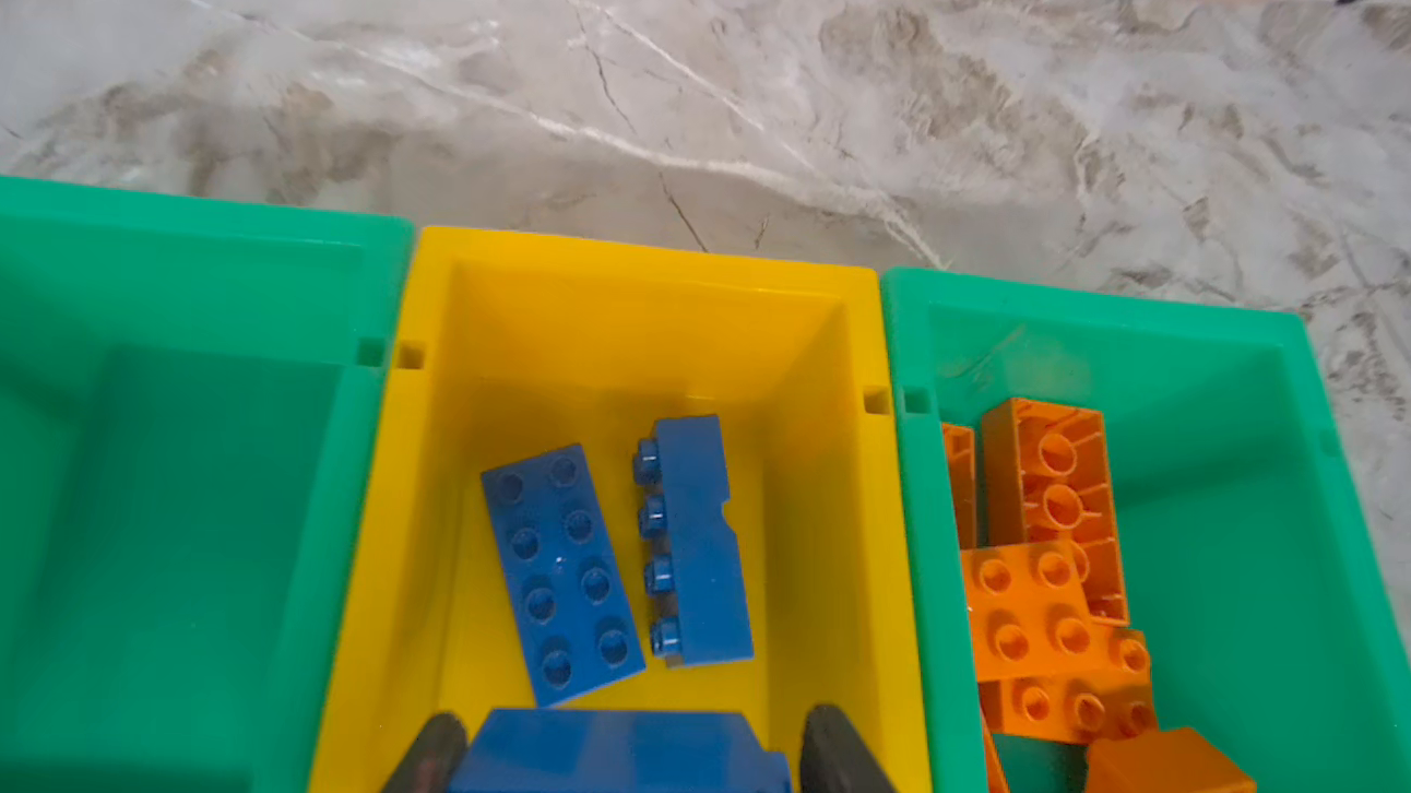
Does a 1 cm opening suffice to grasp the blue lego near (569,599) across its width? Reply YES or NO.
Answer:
NO
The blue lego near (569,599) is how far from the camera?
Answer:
roughly 20.7 cm
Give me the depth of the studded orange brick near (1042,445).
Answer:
roughly 24.0 cm
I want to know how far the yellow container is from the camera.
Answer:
roughly 21.2 cm
